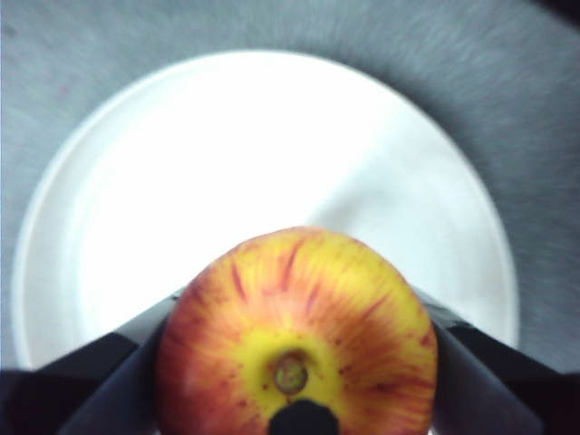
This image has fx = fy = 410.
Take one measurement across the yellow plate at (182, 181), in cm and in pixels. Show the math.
Real span ≈ 19.0 cm
Opposite edges: (27, 214), (487, 194)
Span in pixels = √((487 − 27)² + (214 − 194)²) = 460 px
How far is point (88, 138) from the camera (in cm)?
17.6
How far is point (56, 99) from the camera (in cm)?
20.1
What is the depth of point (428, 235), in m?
0.164
